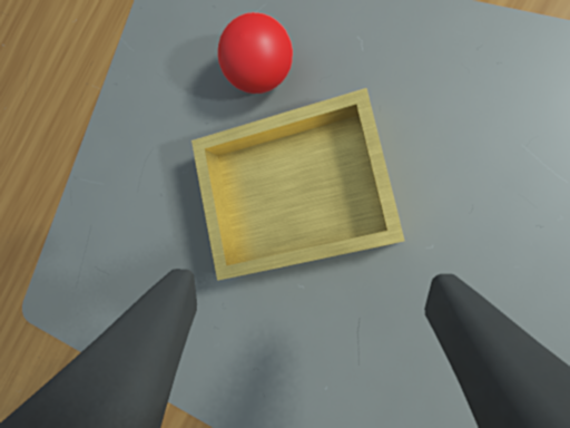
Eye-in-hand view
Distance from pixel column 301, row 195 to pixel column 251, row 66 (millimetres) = 70
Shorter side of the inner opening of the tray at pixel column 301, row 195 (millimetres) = 63
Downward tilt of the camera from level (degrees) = 75
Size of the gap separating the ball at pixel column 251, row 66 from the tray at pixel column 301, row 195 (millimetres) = 17
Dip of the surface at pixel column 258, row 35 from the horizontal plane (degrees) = 23
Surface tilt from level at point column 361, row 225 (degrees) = 0
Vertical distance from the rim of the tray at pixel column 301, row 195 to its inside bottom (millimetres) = 17
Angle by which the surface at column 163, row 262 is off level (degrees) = 0
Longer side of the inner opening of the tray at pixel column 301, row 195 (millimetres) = 82
